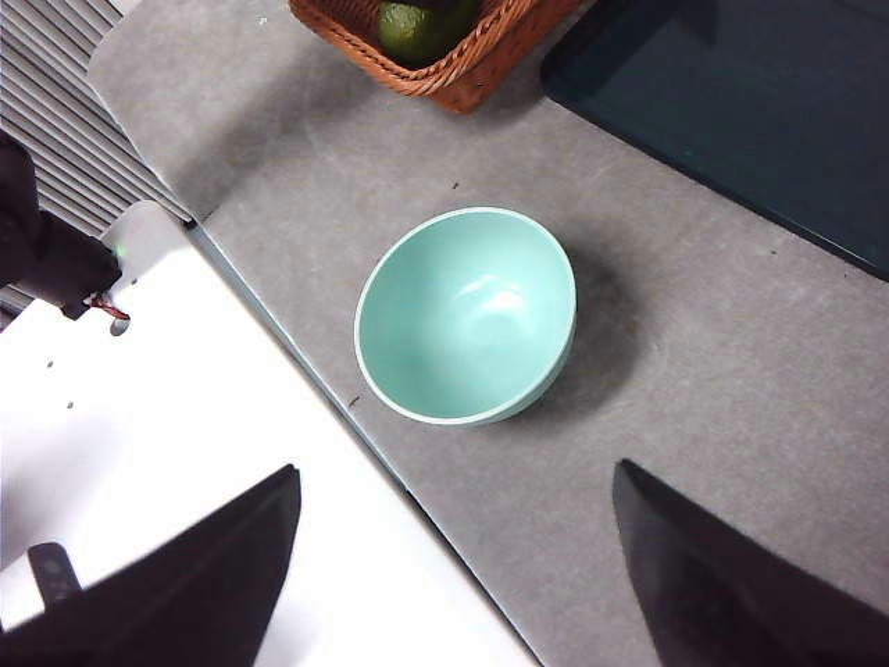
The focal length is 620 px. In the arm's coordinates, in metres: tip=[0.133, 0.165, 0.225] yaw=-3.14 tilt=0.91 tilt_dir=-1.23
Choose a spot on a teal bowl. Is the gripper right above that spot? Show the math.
Teal bowl: pixel (464, 320)
Spot straight below the gripper: (628, 581)
Gap right in the picture ≈ -0.076 m
Gap up in the picture ≈ 0.145 m
Picture right, in the arm's axes = (cos(yaw), sin(yaw)) = (cos(-3.14), sin(-3.14)) = (-1.000, -0.002)
Picture up, in the arm's axes = (-sin(yaw), cos(yaw)) = (0.002, -1.000)
Move = gap right · picture right + gap up · picture up = -0.076 · (-1.000, -0.002) + 0.145 · (0.002, -1.000) = (0.076, -0.145) m
Goal = tip + move = (0.133, 0.165) + (0.076, -0.145) = (0.209, 0.020) m
Distance to move = √(0.076² + (-0.145)²) = 0.164 m
Lined up (within 0.02 m)? 0.164 ≥ 0.02, so no
